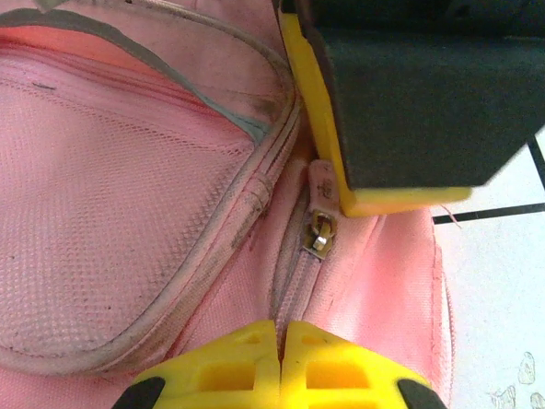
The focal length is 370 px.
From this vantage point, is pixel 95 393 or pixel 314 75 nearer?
pixel 95 393

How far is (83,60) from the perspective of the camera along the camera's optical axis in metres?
0.142

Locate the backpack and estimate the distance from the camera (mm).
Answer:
(117, 198), 112 mm

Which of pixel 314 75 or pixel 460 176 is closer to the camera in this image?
pixel 460 176

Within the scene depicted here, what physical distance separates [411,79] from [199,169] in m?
0.070

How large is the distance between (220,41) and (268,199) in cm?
6.7

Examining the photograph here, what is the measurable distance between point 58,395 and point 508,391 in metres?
0.147

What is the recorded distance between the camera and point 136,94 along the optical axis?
134mm

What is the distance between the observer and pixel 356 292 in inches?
4.49

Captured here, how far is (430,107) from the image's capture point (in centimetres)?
7.1

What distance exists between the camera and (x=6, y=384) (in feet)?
0.316

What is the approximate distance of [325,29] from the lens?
2.45 inches

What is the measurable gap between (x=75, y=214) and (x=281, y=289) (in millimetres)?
66

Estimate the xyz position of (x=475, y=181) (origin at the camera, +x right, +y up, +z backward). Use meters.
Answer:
(0.051, 0.006, -0.090)

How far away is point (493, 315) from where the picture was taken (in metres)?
0.141

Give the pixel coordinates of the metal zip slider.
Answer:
(320, 236)

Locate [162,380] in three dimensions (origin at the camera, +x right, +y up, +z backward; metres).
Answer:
(-0.020, -0.031, -0.064)

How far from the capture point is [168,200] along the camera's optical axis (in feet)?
0.358
